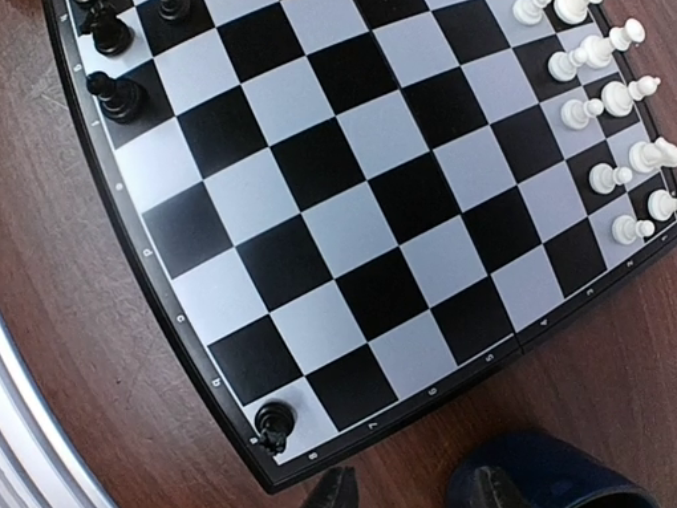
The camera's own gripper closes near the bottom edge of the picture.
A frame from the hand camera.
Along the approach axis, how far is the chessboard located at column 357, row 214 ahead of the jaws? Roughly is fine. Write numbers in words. twelve centimetres
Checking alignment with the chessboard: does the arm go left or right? left
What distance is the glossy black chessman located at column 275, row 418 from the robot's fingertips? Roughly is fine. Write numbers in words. eleven centimetres
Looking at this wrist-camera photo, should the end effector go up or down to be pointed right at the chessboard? up
